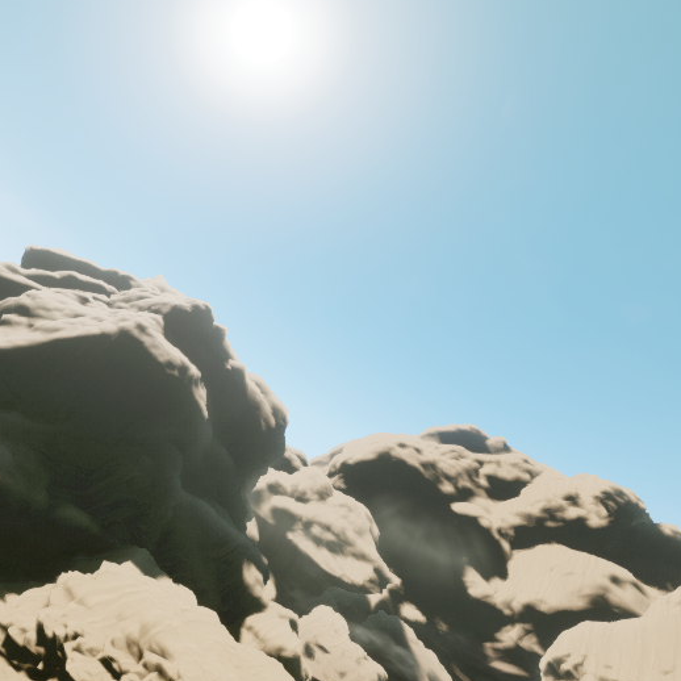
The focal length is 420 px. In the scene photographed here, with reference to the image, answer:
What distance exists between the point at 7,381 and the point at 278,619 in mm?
33527

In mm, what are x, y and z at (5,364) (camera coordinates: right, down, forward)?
(-28362, 2258, 35267)

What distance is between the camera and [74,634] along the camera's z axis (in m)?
19.0

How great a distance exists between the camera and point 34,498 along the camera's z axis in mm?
29006

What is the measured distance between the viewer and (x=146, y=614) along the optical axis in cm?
2132

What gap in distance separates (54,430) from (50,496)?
6151 millimetres

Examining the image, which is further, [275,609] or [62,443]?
[275,609]

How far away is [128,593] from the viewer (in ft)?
75.6

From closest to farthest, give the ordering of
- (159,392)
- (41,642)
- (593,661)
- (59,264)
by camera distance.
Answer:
(41,642) → (159,392) → (593,661) → (59,264)

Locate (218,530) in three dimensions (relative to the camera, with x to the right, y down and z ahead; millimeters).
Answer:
(-13963, 21984, 46537)

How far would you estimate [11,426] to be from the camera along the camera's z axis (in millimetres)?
32219

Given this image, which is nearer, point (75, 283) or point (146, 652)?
point (146, 652)

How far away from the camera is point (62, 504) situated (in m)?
31.6

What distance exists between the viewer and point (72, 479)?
34542 millimetres

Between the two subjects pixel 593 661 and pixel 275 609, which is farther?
pixel 593 661

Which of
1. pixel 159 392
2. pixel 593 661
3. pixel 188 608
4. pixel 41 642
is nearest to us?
pixel 41 642

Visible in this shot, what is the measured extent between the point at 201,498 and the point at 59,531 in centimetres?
2187

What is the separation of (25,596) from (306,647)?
4557 cm

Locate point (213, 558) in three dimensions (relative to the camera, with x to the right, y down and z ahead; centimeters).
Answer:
(-1366, 2357, 4341)

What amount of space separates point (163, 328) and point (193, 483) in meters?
19.6

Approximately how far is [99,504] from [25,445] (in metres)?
7.29

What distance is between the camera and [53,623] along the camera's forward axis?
19361 millimetres

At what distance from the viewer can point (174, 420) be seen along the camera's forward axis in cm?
4426
